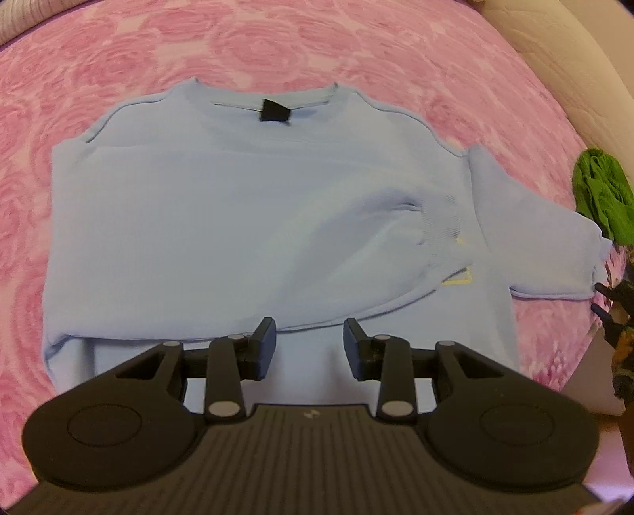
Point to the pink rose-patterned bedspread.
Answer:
(71, 79)

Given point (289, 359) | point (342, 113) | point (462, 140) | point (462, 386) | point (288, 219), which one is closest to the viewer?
point (462, 386)

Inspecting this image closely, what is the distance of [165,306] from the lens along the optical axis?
0.196 m

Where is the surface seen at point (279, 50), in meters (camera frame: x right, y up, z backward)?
(-0.041, 0.254, -0.300)

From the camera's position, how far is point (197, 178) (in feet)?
0.760

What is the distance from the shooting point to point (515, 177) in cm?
34.9

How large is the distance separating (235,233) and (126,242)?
9.2 cm

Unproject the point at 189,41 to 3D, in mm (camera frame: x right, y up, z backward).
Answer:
(-155, 267, -272)

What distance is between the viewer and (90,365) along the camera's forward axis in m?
0.165

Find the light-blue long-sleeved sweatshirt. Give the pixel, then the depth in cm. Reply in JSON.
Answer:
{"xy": [222, 222], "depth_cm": 22.6}

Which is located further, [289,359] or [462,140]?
[462,140]

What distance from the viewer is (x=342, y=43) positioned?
0.333 metres

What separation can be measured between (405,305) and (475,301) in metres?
0.085

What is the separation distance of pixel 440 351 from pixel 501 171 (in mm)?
369

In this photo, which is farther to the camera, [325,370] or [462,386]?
[325,370]

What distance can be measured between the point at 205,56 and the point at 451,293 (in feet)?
1.230

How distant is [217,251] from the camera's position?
0.717 ft

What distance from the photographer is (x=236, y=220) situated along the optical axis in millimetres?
230

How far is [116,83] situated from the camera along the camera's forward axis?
9.22 inches
